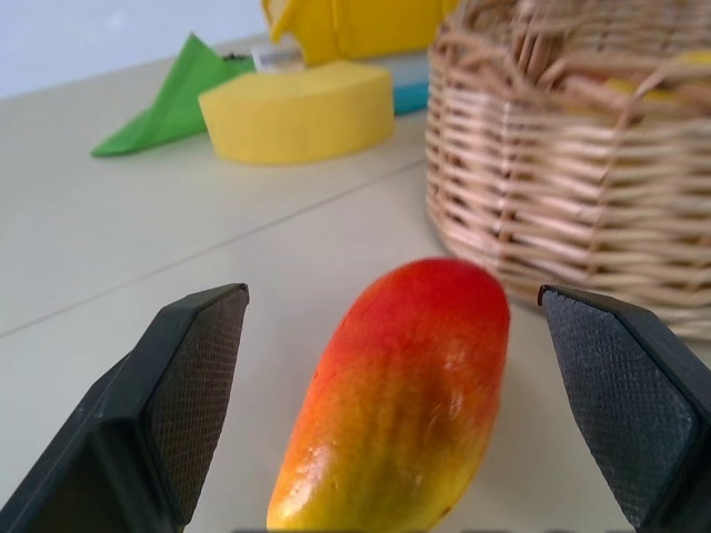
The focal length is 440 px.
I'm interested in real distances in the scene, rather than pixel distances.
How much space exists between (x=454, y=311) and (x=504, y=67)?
8.3 centimetres

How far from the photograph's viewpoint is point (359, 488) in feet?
0.349

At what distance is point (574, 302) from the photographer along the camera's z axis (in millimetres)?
87

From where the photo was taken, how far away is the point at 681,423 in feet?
0.195

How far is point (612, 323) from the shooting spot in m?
0.074

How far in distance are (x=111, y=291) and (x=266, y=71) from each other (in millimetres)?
221

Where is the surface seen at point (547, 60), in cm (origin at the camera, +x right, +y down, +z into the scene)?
(6.1, -6.6, 13.8)

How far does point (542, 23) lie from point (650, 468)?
12.5cm

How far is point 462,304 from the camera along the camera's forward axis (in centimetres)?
13.7

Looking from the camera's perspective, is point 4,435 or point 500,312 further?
point 4,435

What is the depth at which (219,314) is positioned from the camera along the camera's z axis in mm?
85

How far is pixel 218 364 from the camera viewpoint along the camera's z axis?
0.083 metres

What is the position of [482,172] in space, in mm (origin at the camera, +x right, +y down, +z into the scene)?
(50, -38, 173)

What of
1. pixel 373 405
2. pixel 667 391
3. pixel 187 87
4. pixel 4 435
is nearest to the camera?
pixel 667 391

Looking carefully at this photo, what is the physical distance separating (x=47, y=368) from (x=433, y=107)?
210mm

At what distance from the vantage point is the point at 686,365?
63 millimetres

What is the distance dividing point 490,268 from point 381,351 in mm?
87

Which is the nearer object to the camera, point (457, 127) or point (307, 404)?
point (307, 404)

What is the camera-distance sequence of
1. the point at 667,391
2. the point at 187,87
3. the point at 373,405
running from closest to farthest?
the point at 667,391 < the point at 373,405 < the point at 187,87

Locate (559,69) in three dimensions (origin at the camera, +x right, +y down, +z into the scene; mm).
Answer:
(63, -62, 135)

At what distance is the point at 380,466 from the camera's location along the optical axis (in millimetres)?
108

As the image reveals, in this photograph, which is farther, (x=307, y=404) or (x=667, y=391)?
(x=307, y=404)

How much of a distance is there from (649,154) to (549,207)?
0.035 meters
